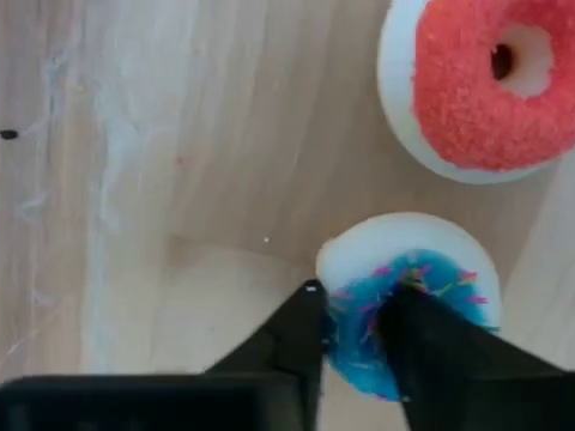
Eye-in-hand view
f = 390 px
Operator: Point to a tiny blue donut, then give the depth in centimetres.
Robot: (356, 338), 8.6 cm
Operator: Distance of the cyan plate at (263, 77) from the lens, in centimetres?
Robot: not in the image
